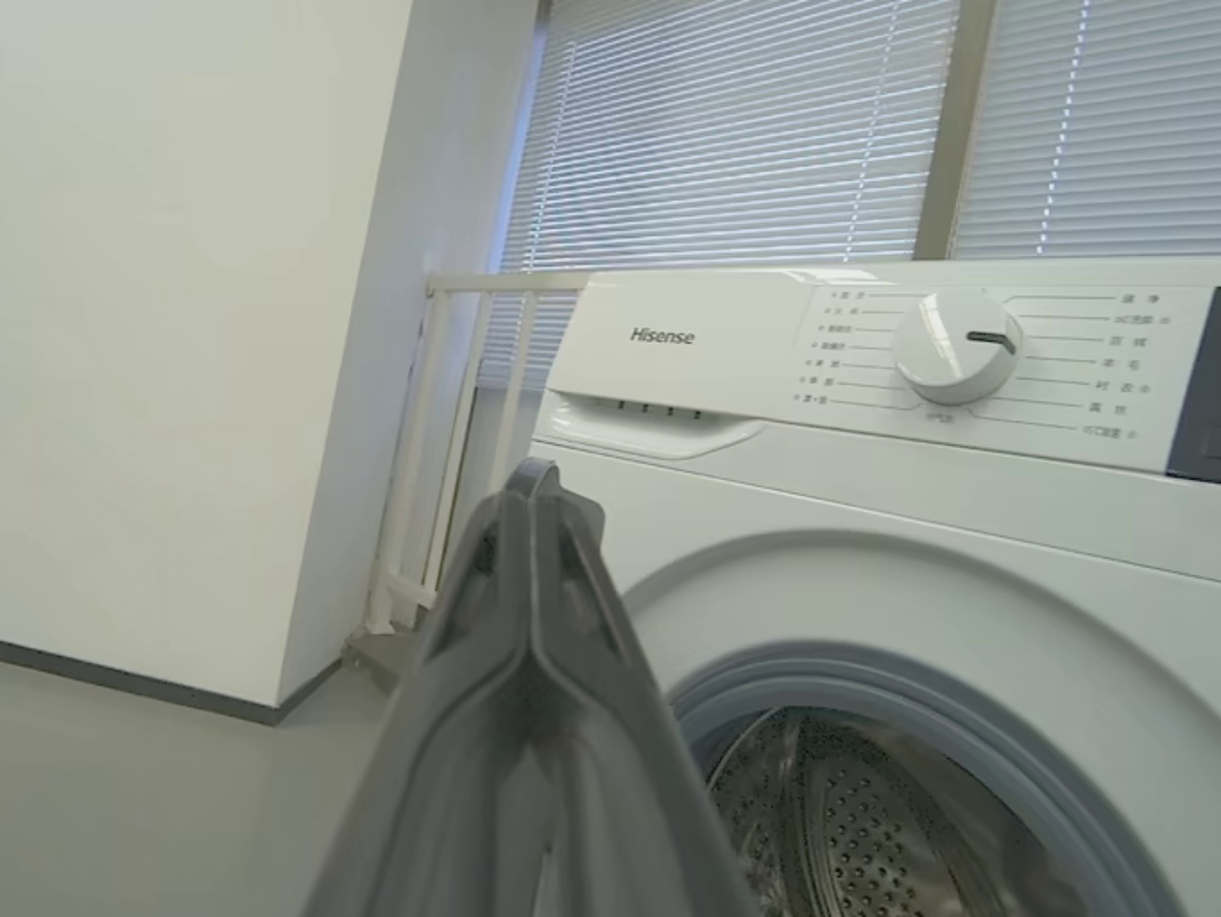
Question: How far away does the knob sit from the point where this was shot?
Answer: About 39.5 centimetres.

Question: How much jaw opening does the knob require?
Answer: About 4.8 centimetres.

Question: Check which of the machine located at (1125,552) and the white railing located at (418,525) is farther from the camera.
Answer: The white railing.

